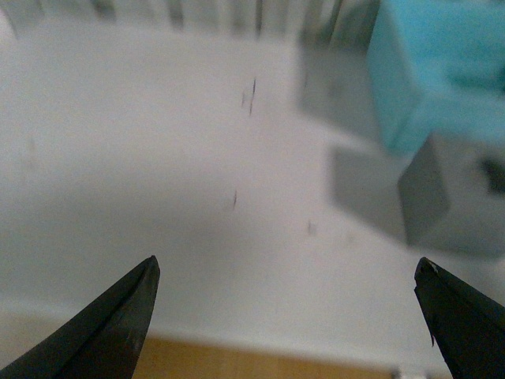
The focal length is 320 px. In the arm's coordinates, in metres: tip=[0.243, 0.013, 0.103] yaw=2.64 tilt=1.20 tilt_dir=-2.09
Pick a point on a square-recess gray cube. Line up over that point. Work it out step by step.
Square-recess gray cube: at (451, 187)
Where the gripper would land: (245, 368)
Offset right in the picture ≈ 0.170 m
Offset up in the picture ≈ 0.127 m
Picture right, in the arm's axes = (cos(yaw), sin(yaw)) = (cos(2.64), sin(2.64)) = (-0.877, 0.481)
Picture up, in the arm's axes = (-sin(yaw), cos(yaw)) = (-0.481, -0.877)
Move = offset right × picture right + offset up × picture up = 0.170 × (-0.877, 0.481) + 0.127 × (-0.481, -0.877) = (-0.210, -0.030) m
Goal = tip + move = (0.243, 0.013) + (-0.210, -0.030) = (0.033, -0.017) m
Distance to move = √((-0.210)² + (-0.030)²) = 0.212 m
Lined up before the move (within 0.02 m)? 0.212 ≥ 0.02, so no
